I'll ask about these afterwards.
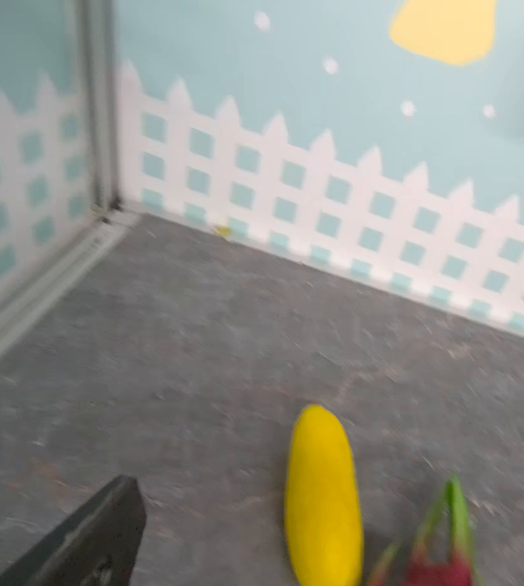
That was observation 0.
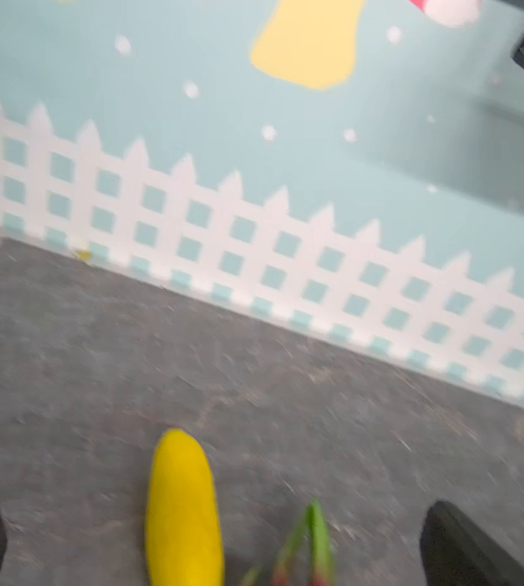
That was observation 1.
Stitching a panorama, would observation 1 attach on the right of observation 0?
yes
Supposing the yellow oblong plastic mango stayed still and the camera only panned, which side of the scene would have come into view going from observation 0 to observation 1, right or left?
right
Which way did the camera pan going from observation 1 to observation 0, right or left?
left
